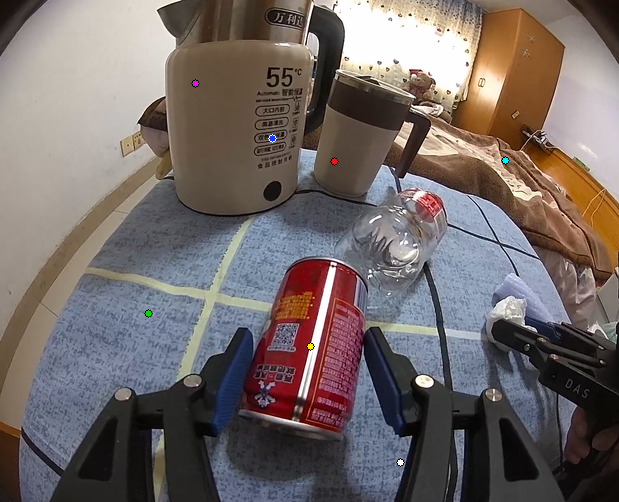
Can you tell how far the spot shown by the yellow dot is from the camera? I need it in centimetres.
about 9.4 cm
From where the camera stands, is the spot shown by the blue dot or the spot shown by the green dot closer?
the spot shown by the green dot
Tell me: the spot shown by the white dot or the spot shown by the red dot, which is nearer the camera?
the spot shown by the white dot
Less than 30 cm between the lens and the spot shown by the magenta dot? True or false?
true
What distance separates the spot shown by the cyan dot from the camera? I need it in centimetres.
about 123.8 cm
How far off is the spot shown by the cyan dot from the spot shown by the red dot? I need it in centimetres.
about 174.0 cm
